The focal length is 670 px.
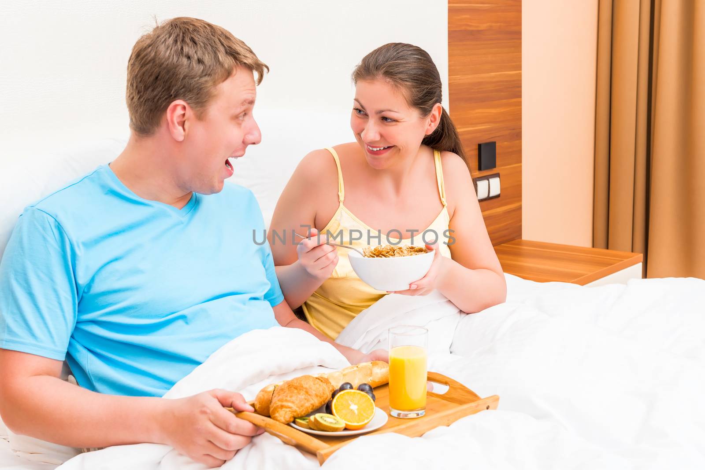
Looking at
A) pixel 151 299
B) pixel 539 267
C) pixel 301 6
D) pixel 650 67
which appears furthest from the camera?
pixel 650 67

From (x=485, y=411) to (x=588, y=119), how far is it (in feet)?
9.87

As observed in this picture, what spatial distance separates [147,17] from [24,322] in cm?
95

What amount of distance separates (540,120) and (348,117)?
153cm

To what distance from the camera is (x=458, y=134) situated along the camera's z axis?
197 cm

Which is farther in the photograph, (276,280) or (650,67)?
(650,67)

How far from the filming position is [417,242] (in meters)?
1.74

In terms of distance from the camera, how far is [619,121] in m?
3.62

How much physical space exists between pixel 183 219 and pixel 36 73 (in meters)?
0.54

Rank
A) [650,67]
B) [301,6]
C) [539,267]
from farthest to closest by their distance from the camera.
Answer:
[650,67] > [539,267] > [301,6]

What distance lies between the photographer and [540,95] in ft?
11.0

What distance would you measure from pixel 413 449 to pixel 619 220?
316cm

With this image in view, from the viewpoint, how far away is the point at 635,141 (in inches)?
142

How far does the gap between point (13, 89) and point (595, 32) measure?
3110mm

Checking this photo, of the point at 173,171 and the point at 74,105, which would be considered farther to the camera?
the point at 74,105

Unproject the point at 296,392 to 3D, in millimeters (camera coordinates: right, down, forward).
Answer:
(-84, 236, 1008)

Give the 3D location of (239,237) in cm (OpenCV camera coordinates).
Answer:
(-24, 1, 144)

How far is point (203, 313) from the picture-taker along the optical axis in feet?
4.20

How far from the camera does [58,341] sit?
1091 mm

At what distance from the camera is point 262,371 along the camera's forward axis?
3.75ft

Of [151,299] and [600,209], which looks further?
[600,209]

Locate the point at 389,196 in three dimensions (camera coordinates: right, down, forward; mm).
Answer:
(100, -102, 1810)

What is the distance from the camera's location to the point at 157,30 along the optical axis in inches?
49.1
